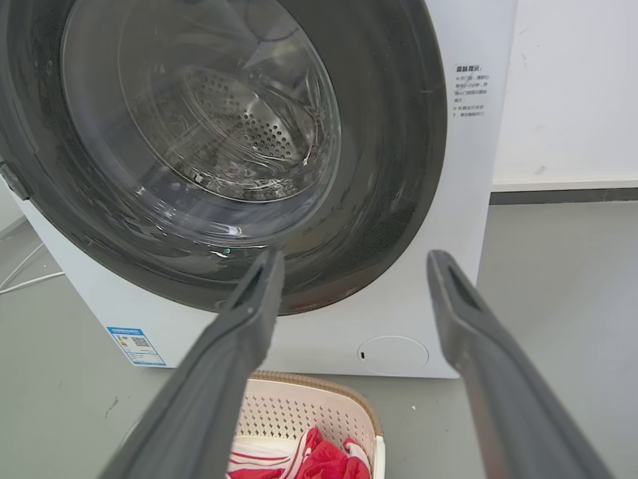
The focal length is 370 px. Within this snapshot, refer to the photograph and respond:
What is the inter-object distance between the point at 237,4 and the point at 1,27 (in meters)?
0.224

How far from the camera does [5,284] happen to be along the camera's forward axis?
1.101 m

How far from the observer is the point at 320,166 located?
1.369 feet

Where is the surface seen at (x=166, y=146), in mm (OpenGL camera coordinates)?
(-190, 116, -469)

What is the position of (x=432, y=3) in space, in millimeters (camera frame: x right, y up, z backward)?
(95, 198, -295)

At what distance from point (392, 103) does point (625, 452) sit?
0.603m

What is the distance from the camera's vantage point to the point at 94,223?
470 mm

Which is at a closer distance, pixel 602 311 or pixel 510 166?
pixel 602 311

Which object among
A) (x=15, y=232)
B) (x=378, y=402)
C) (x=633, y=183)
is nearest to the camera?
(x=378, y=402)

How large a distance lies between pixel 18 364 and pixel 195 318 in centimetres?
54.7

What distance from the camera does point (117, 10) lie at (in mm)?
362

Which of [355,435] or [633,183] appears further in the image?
[633,183]

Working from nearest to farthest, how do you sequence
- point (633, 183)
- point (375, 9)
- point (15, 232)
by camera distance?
point (375, 9) < point (633, 183) < point (15, 232)

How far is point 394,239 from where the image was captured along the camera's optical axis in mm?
386

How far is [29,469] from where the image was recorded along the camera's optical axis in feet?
2.052

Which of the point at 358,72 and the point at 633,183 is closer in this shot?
the point at 358,72

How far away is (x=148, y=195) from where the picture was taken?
0.476 m

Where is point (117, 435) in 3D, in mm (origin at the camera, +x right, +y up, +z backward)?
(-343, -334, -633)

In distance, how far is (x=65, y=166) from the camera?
1.432 ft

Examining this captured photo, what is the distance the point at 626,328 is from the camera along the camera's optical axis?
0.638m

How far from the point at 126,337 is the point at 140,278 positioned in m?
0.232

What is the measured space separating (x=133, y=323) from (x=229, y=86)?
1.450 feet

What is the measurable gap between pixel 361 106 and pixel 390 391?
0.499 m
